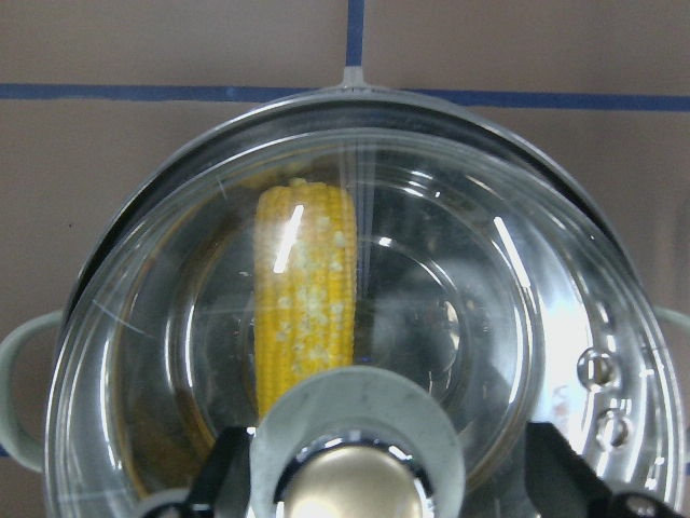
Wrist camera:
After a 20 centimeters push forward along its pointing axis, is the end effector still shy of the corn at (x=305, y=232)? Write 1 for yes and 0 for no.
Answer:
0
Exercise: find the lateral displacement from the fingertips to the corn at (x=305, y=232). Measure in cm. Number only. Count right as positive.
Answer:
-3.2
by how far is the corn at (x=305, y=232) above or below the gripper axis in the wrist cam image
Measure in cm. Number only. Count down as positive.
Answer:
-6.4
